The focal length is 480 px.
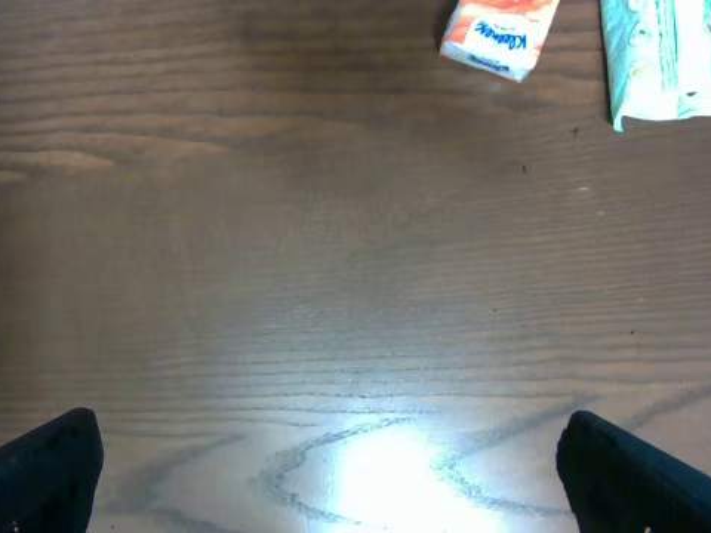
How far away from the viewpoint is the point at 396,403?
310mm

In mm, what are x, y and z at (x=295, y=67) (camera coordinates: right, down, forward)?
(-38, -126, 303)

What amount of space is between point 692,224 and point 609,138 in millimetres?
73

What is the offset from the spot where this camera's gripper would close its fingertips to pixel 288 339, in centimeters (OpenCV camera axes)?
(-3.7, 1.3, 21.4)

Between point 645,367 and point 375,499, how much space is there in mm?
189

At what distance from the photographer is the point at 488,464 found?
31.0 cm

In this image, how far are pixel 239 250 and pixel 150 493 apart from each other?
0.17 meters

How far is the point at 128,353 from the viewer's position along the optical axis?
30.9 centimetres

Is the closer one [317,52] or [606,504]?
[606,504]

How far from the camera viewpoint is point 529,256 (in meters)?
0.31

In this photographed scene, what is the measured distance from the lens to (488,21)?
271 millimetres

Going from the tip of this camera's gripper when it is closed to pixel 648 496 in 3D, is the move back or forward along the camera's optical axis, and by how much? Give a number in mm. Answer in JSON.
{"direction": "back", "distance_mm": 23}

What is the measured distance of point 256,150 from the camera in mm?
305

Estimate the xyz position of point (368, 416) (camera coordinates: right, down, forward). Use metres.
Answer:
(0.008, 0.097, 0.310)

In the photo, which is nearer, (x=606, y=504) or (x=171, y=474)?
(x=606, y=504)

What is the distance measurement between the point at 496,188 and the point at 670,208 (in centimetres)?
10.6

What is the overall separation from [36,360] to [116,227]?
106 millimetres

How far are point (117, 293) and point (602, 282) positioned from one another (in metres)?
0.31

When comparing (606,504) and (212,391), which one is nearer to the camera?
(606,504)

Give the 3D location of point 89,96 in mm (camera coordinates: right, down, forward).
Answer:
(-175, -111, 304)

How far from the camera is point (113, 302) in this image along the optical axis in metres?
0.31

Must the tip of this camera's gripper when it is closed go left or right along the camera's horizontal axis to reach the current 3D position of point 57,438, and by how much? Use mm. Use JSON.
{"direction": "left", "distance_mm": 48}

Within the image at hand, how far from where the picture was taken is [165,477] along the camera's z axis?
312mm

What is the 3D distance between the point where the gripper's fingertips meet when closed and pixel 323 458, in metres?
0.23

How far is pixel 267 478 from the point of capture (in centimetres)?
31.1
